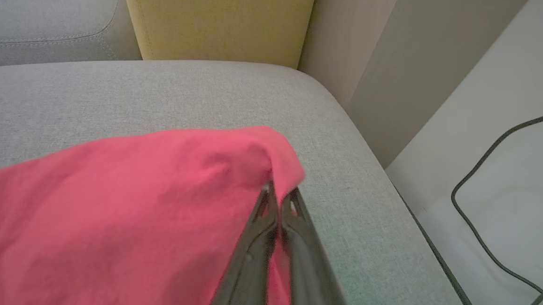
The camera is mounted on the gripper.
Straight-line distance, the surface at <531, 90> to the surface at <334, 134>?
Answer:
Measured point to point, the surface at <531, 90> and the surface at <334, 134> are 32.1 cm apart.
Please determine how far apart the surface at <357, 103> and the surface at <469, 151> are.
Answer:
In the real scene, the surface at <357, 103> and the surface at <469, 151> are separated by 23.7 cm, point to point.
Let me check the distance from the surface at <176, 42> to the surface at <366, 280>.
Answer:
Straight-line distance, the surface at <176, 42> to the surface at <366, 280>: 42.9 cm.
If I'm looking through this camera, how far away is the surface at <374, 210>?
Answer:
Relative to the camera, the surface at <374, 210> sits at a depth of 20.9 cm.
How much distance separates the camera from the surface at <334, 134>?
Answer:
In camera coordinates, the surface at <334, 134> has a depth of 28.0 cm.
